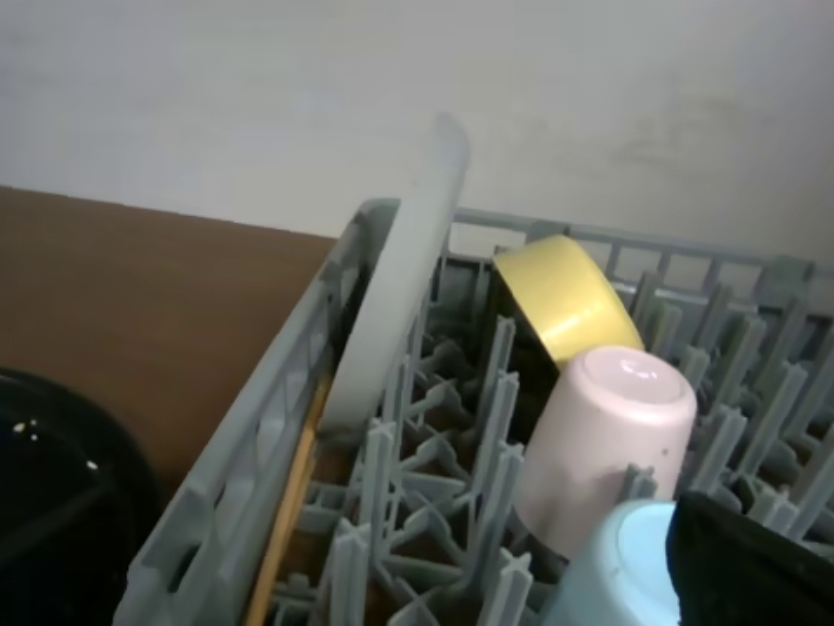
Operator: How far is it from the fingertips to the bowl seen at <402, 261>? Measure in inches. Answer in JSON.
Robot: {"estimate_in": 6.3}
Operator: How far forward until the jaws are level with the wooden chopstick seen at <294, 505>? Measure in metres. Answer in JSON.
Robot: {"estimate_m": 0.136}
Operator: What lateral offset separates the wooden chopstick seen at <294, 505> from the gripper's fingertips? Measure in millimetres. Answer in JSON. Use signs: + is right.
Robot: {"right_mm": -50}
